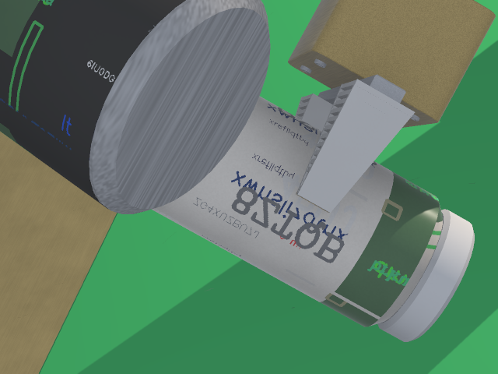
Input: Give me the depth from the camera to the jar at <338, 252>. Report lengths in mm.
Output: 577
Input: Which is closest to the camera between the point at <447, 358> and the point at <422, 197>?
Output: point at <422, 197>
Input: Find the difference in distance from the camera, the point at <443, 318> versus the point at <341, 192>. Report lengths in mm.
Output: 144
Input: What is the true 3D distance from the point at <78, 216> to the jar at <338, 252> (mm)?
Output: 1575
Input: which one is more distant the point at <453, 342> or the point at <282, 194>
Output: point at <453, 342>
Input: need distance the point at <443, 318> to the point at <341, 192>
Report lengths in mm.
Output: 167
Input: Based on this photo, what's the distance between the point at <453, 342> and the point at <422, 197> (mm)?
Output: 127
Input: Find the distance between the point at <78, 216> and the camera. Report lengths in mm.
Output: 2126
